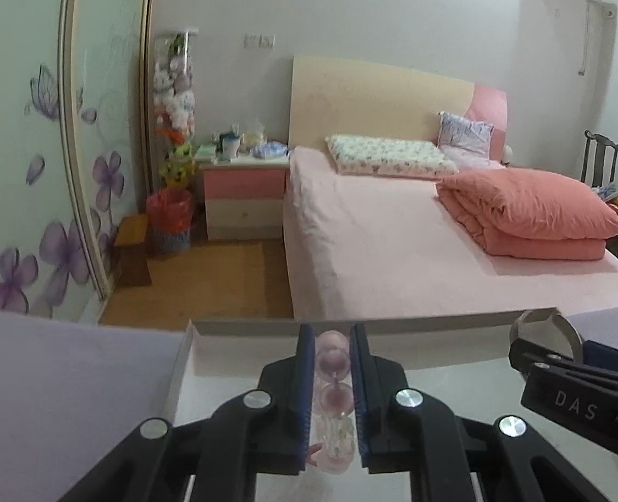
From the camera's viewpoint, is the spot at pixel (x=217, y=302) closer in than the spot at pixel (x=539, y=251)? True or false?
False.
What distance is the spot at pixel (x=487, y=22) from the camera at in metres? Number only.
1.67
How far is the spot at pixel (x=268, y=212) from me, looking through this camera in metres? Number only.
1.82
